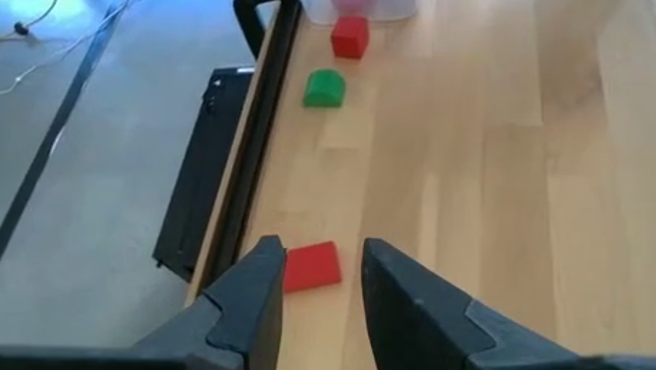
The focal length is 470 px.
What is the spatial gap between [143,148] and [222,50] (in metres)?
0.50

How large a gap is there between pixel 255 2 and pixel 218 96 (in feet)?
1.53

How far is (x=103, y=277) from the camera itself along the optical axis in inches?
53.34

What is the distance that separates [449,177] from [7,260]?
5.247 feet

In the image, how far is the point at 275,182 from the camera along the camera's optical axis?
0.43 metres

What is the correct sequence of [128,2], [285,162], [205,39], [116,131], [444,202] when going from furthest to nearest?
1. [128,2]
2. [205,39]
3. [116,131]
4. [285,162]
5. [444,202]

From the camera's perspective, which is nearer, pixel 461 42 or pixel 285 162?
pixel 285 162

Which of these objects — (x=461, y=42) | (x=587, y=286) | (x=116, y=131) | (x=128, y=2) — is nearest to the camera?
(x=587, y=286)

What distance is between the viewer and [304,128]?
45.2 centimetres

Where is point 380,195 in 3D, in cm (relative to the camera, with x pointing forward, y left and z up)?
(40.3, -4.3, -0.9)

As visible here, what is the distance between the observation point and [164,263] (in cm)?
81.5

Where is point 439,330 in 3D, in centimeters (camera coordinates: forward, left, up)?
(6.6, -1.5, -2.0)

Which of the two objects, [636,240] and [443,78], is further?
[443,78]

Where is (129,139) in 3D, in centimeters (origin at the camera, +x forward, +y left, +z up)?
(162.4, 72.4, 16.4)

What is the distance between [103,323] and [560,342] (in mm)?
1278

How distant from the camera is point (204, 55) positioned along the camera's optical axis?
5.855 ft

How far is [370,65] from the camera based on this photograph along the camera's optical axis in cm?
47.8

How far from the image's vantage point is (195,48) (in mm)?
1816

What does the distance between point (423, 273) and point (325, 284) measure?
0.958 feet

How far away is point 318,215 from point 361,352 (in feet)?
0.39

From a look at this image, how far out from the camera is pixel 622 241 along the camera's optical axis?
1.153 feet

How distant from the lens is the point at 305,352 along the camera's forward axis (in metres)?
0.35

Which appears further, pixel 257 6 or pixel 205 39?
pixel 205 39
